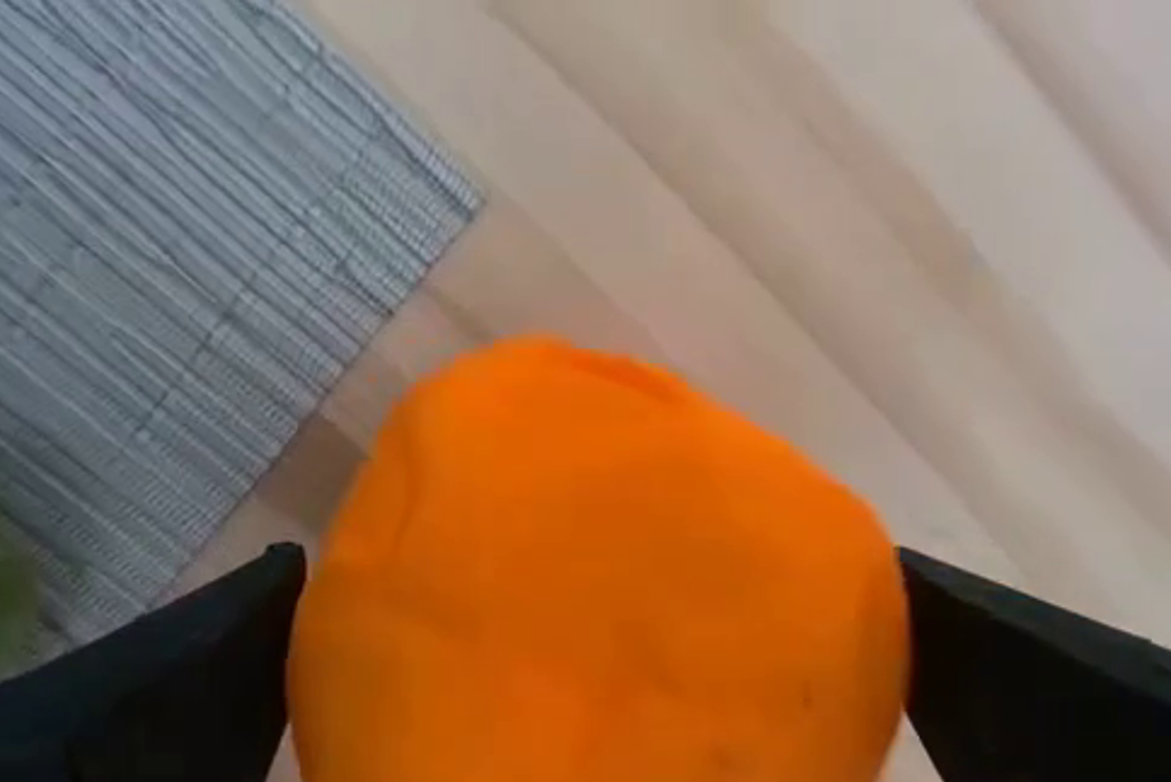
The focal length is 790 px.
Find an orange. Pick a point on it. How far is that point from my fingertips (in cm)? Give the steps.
Where the fingertips would meet: at (603, 574), depth ~ 10.9 cm
Orange: at (598, 645), depth ~ 8.8 cm
Ahead = object depth - fingertip depth = 8.8 - 10.9 = -2.1 cm
Right of the fingertips ~ -0.2 cm
Down from the fingertips ~ 0.5 cm
Straight-line distance = sqrt(ahead**2 + right**2 + down**2) = sqrt((-2.1)**2 + (-0.2)**2 + 0.5**2) = 2.2 cm
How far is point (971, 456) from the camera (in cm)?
13.6
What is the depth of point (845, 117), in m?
0.124
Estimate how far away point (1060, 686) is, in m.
0.074
